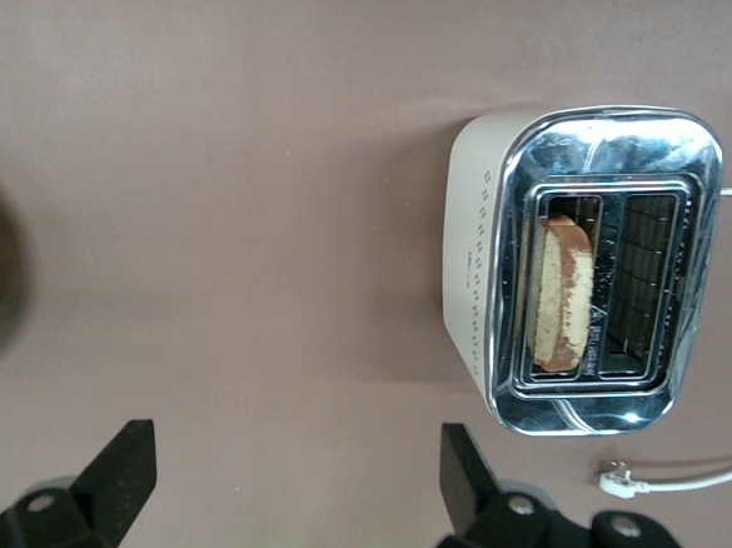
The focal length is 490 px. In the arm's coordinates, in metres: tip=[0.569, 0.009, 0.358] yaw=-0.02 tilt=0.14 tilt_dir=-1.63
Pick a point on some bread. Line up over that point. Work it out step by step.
Bread: at (561, 324)
Spot straight below the gripper: (322, 226)
Offset right in the picture ≈ 0.162 m
Offset up in the picture ≈ -0.027 m
Picture right, in the arm's axes = (cos(yaw), sin(yaw)) = (cos(-0.02), sin(-0.02)) = (1.000, -0.020)
Picture up, in the arm's axes = (-sin(yaw), cos(yaw)) = (0.020, 1.000)
Move = offset right * picture right + offset up * picture up = 0.162 * (1.000, -0.020) + (-0.027) * (0.020, 1.000) = (0.161, -0.030) m
New position = tip + move = (0.569, 0.009) + (0.161, -0.030) = (0.730, -0.021) m
Length of the move = sqrt(0.161^2 + (-0.030)^2) = 0.164 m
Lined up already (within 0.02 m)? 0.164 >= 0.02, so no
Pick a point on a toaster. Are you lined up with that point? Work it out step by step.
Toaster: at (630, 174)
Spot straight below the gripper: (322, 226)
Offset right in the picture ≈ 0.207 m
Offset up in the picture ≈ 0.069 m
Picture right, in the arm's axes = (cos(yaw), sin(yaw)) = (cos(-0.02), sin(-0.02)) = (1.000, -0.020)
Picture up, in the arm's axes = (-sin(yaw), cos(yaw)) = (0.020, 1.000)
Move = offset right * picture right + offset up * picture up = 0.207 * (1.000, -0.020) + 0.069 * (0.020, 1.000) = (0.208, 0.065) m
New position = tip + move = (0.569, 0.009) + (0.208, 0.065) = (0.777, 0.074) m
Length of the move = sqrt(0.208^2 + 0.065^2) = 0.218 m
Lined up (within 0.02 m)? 0.218 >= 0.02, so no
